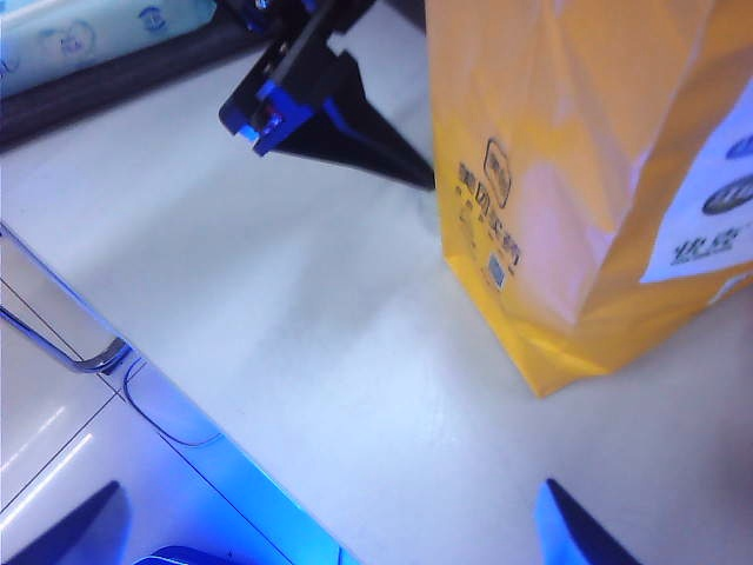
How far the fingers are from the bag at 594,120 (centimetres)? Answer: 9.4 centimeters
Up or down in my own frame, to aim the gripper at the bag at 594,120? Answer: up
